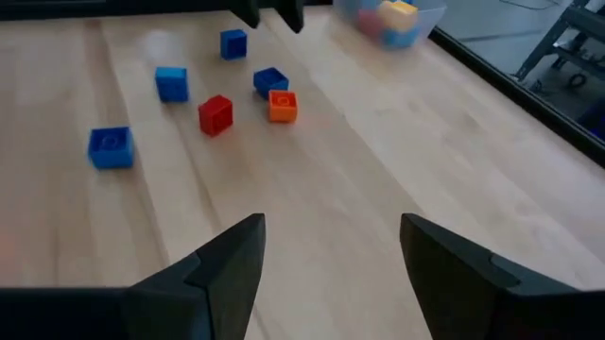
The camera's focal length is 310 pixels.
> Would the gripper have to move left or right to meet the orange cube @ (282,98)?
left
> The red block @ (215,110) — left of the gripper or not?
yes
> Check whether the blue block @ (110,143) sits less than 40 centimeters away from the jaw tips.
yes
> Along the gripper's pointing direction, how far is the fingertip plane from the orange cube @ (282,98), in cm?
26.6
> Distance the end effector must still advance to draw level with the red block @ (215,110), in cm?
21.6
